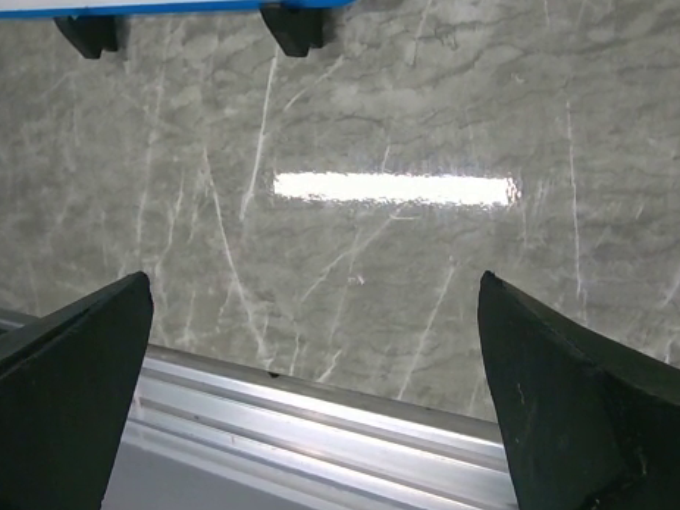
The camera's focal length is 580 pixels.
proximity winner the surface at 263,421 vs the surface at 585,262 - the surface at 585,262
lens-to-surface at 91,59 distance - 36.5 cm
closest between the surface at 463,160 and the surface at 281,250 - the surface at 463,160
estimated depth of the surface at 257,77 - 30.9 cm
